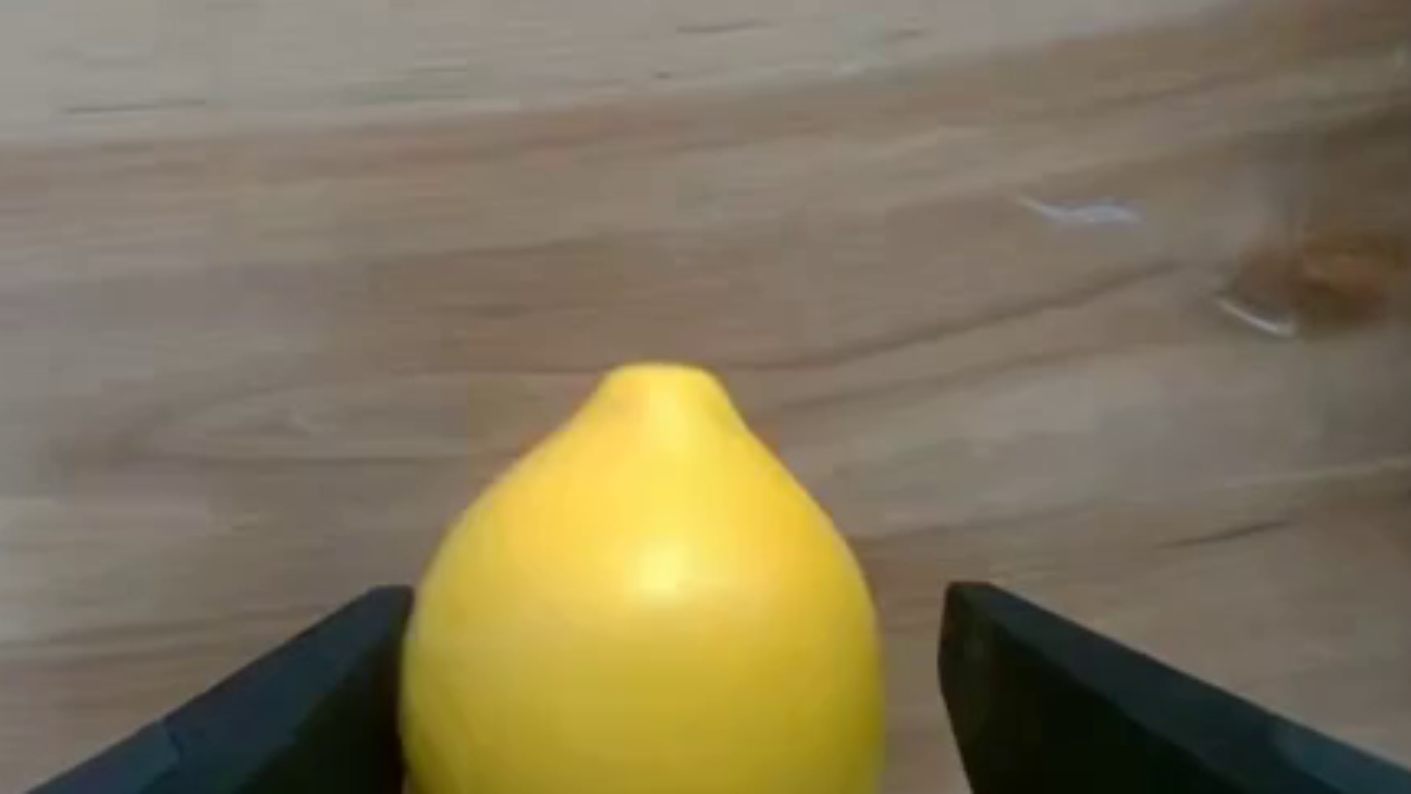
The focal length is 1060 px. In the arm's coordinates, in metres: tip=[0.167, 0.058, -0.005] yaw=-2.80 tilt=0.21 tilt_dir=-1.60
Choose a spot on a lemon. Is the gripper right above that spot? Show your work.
Lemon: pixel (645, 674)
Going straight down, the gripper lands at: (690, 630)
Error right in the picture ≈ -0.008 m
Error up in the picture ≈ 0.005 m (measured in the arm's xy plane; from this camera angle, the point appears below the landing spot)
Picture right, in the arm's axes = (cos(yaw), sin(yaw)) = (cos(-2.80), sin(-2.80)) = (-0.942, -0.335)
Picture up, in the arm's axes = (-sin(yaw), cos(yaw)) = (0.335, -0.942)
Move = error right * picture right + error up * picture up = -0.008 * (-0.942, -0.335) + 0.005 * (0.335, -0.942) = (0.009, -0.002) m
Target = tip + move = (0.167, 0.058) + (0.009, -0.002) = (0.176, 0.056) m
Length of the move = sqrt(0.009^2 + (-0.002)^2) = 0.009 m
Lined up (within 0.02 m)? 0.009 < 0.02, so yes
